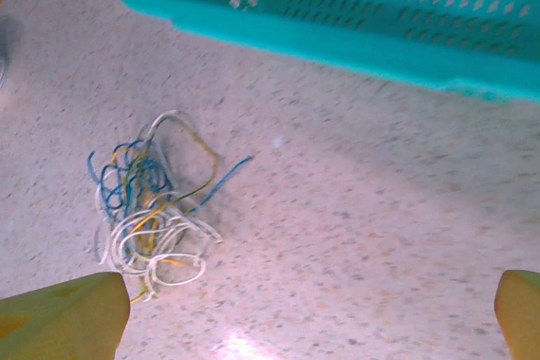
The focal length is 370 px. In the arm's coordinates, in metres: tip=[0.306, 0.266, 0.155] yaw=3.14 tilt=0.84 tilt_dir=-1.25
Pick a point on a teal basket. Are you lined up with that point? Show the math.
Teal basket: pixel (488, 9)
Spot straight below the gripper: (390, 282)
Error right in the picture ≈ 0.076 m
Error up in the picture ≈ 0.162 m
Picture right, in the arm's axes = (cos(yaw), sin(yaw)) = (cos(3.14), sin(3.14)) = (-1.000, 0.002)
Picture up, in the arm's axes = (-sin(yaw), cos(yaw)) = (-0.002, -1.000)
Move = error right × picture right + error up × picture up = 0.076 × (-1.000, 0.002) + 0.162 × (-0.002, -1.000) = (-0.076, -0.162) m
Goal = tip + move = (0.306, 0.266) + (-0.076, -0.162) = (0.230, 0.104) m
Length of the move = √((-0.076)² + (-0.162)²) = 0.179 m
Lined up (within 0.02 m)? 0.179 ≥ 0.02, so no
